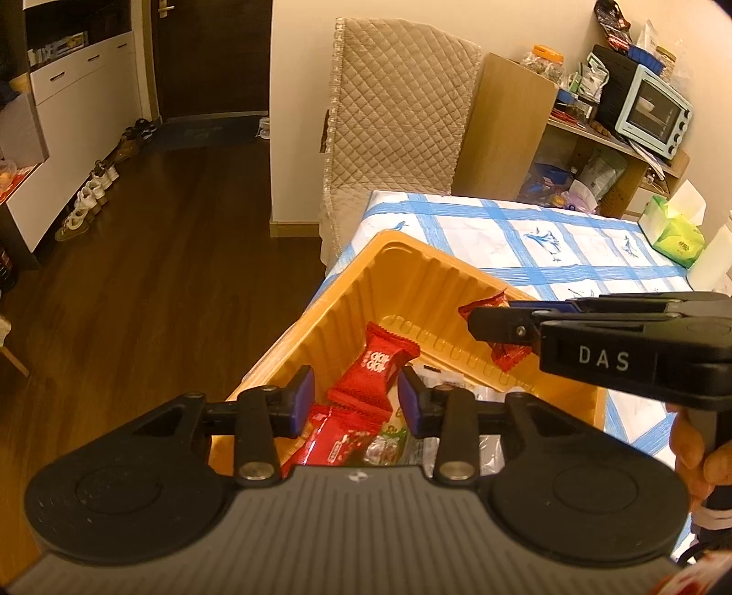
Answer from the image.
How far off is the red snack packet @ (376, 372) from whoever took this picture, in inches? 8.9
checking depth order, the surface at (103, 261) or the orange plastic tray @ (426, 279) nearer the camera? orange plastic tray @ (426, 279)
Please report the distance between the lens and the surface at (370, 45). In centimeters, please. 74.5
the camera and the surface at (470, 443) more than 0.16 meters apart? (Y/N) N.
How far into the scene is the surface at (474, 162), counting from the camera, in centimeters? 115.5
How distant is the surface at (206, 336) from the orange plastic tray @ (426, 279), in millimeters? 1039
